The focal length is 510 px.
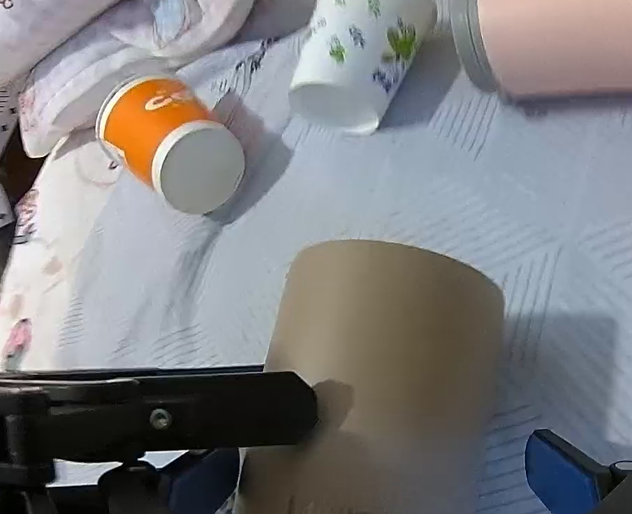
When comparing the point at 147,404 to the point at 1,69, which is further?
the point at 1,69

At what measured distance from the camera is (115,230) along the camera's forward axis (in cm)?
43.4

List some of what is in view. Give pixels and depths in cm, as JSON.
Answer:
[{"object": "orange cup", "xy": [171, 142], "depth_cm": 29.8}]

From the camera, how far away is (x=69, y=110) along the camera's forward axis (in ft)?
1.802

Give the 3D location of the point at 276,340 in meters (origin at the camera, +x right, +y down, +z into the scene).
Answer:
(-0.011, 0.022, 0.140)

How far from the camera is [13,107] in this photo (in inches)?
42.42

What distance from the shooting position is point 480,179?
0.220 meters

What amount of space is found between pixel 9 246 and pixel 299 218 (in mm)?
1345

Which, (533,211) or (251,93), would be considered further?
(251,93)

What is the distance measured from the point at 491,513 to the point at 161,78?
1.210ft

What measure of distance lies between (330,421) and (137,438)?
45 millimetres

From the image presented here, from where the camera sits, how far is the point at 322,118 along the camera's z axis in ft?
0.931

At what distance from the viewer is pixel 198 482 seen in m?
0.106

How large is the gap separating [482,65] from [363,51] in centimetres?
6.9

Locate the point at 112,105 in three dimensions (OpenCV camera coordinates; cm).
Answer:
(-15.8, -11.9, 37.0)

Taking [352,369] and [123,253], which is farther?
[123,253]

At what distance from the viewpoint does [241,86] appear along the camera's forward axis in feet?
1.313

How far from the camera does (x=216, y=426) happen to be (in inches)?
4.36
